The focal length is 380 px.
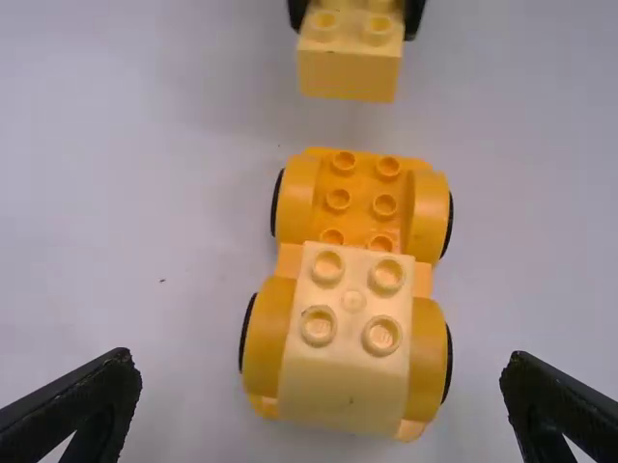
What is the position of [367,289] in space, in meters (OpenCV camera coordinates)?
(0.013, 0.015, 0.101)

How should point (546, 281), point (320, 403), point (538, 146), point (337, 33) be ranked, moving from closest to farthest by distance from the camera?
point (320, 403)
point (337, 33)
point (546, 281)
point (538, 146)

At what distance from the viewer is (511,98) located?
0.18 metres

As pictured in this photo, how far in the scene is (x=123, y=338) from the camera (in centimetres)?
13.3

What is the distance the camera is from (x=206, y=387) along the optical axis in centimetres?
12.7

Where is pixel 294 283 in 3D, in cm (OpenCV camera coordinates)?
(-0.7, 1.4, 11.1)

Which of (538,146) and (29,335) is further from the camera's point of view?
(538,146)

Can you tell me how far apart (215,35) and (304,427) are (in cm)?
19.2

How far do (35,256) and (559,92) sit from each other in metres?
0.24

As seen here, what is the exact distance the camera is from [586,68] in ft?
0.62

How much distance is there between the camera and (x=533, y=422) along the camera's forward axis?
8.2cm

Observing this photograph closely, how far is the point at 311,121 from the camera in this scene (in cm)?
17.4

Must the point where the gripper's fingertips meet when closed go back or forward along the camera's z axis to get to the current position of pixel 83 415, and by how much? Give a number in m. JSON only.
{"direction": "back", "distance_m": 0.021}

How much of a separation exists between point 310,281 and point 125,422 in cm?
5.6

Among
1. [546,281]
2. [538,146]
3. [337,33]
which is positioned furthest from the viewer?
[538,146]

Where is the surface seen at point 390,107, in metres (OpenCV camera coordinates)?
(0.035, -0.060, 0.178)

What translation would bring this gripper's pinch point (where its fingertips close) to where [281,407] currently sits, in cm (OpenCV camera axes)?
(-1.0, 0.9, 0.0)

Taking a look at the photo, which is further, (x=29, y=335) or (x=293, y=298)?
(x=29, y=335)

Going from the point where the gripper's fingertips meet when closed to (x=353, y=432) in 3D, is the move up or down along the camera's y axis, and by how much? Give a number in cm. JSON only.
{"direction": "down", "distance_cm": 1.7}

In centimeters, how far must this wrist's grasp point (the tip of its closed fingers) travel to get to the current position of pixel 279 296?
2.3

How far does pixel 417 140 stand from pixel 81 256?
0.15m

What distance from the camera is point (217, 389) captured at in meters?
0.13

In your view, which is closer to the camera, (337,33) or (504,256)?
(337,33)

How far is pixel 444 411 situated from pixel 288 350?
2.55 inches

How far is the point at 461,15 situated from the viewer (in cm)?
20.6

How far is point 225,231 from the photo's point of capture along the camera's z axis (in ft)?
0.49

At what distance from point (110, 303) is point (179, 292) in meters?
0.03
